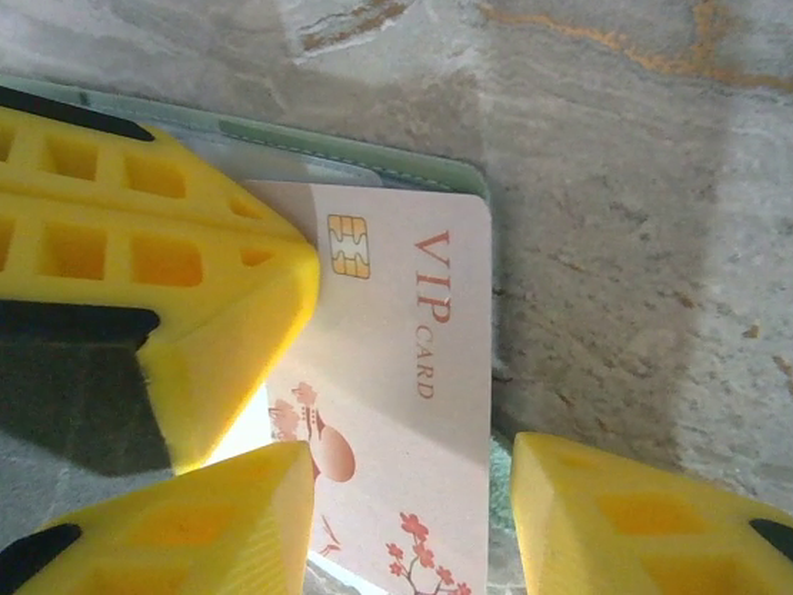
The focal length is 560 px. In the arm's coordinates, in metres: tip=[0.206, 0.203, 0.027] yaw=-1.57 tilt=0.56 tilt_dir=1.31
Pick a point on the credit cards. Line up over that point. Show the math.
Credit cards: pixel (406, 382)
Going straight down, the gripper lands at: (447, 425)
Offset right in the image ≈ -0.008 m
Offset up in the image ≈ 0.007 m
Image right, in the arm's axes = (cos(yaw), sin(yaw)) = (cos(-1.57), sin(-1.57)) = (0.001, -1.000)
Image up, in the arm's axes = (-sin(yaw), cos(yaw)) = (1.000, 0.001)
Move = offset right × image right + offset up × image up = -0.008 × (0.001, -1.000) + 0.007 × (1.000, 0.001) = (0.007, 0.008) m
New position = tip + move = (0.206, 0.203) + (0.007, 0.008) = (0.213, 0.211) m
Length of the move = √(0.007² + 0.008²) = 0.011 m
Already lined up (within 0.02 m)? 0.011 < 0.02, so yes
